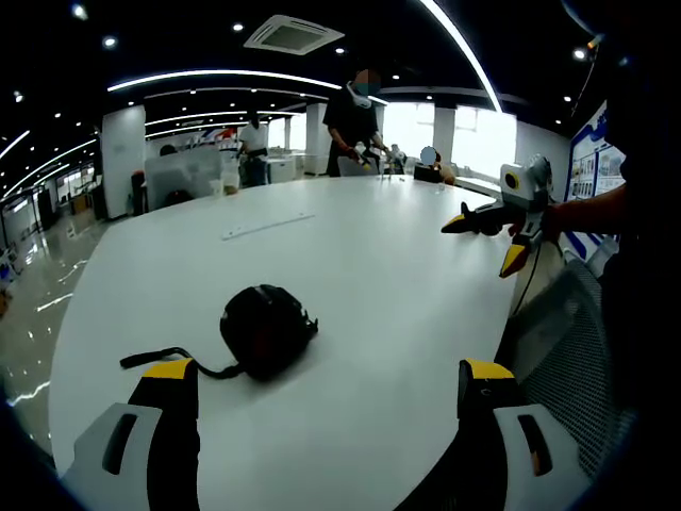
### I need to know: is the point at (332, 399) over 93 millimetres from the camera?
yes

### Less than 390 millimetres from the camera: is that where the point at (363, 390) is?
yes

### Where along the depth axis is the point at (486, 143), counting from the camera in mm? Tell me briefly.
Its depth is about 3614 millimetres.

